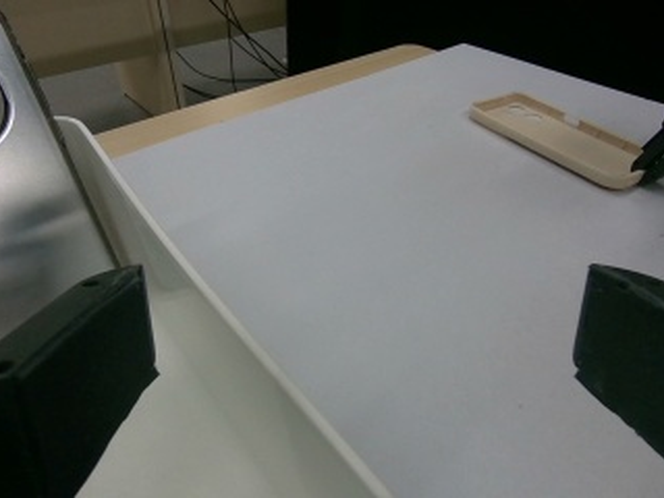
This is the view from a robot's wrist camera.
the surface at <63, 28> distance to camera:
52.9 inches
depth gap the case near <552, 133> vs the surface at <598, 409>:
8.0 inches
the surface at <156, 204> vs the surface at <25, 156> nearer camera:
the surface at <25, 156>
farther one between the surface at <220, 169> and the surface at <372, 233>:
the surface at <220, 169>
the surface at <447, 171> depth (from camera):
15.3 inches
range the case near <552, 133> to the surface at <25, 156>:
16.7 inches
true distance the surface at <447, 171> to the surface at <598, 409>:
8.8 inches
